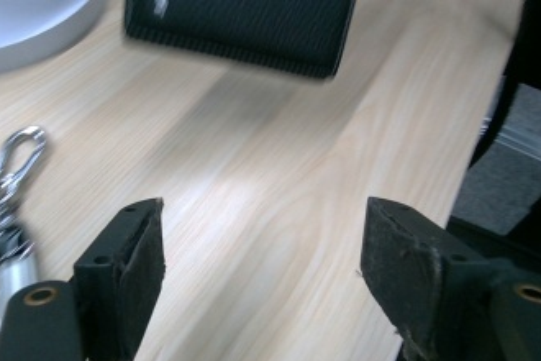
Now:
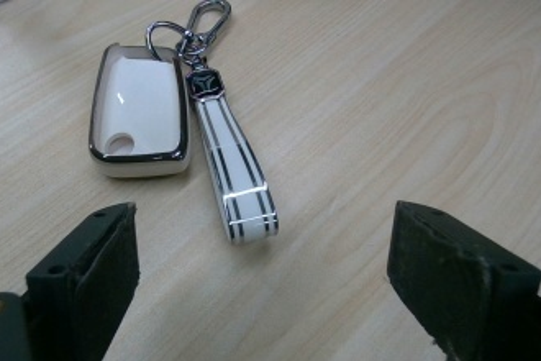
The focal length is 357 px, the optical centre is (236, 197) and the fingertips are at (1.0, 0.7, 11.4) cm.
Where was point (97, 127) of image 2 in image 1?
out of view
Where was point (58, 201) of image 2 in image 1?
out of view
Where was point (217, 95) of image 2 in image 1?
[21, 256]
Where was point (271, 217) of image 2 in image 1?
out of view
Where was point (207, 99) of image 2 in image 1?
[9, 263]
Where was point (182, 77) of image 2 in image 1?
out of view
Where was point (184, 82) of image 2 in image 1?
out of view
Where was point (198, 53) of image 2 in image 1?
[6, 200]
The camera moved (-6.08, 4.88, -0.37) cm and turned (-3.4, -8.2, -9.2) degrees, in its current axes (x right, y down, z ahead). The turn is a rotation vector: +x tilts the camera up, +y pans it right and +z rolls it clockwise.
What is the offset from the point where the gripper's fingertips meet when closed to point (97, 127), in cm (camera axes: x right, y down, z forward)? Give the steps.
In image 1: out of view, so can't triangulate
Estimated depth ~ 14.8 cm
Right of the camera = (x - centre x) * depth / focal length = (97 - 236) * 14.8 / 357 = -5.8 cm
Down from the camera = (y - centre y) * depth / focal length = (127 - 197) * 14.8 / 357 = -2.9 cm
From the fingertips = (right, down, depth) - fingertips = (-5.8, -2.9, 14.8) - (1.0, 0.7, 11.4) = (-6.8, -3.6, 3.4) cm
Between the fingers? no
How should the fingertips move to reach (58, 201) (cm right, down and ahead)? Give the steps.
In image 1: out of view, so can't triangulate
Estimated depth ~ 14.6 cm
Right of the camera = (x - centre x) * depth / focal length = (58 - 236) * 14.6 / 357 = -7.3 cm
Down from the camera = (y - centre y) * depth / focal length = (201 - 197) * 14.6 / 357 = 0.2 cm
From the fingertips = (right, down, depth) - fingertips = (-7.3, 0.2, 14.6) - (1.0, 0.7, 11.4) = (-8.3, -0.5, 3.2) cm
Between the fingers? no
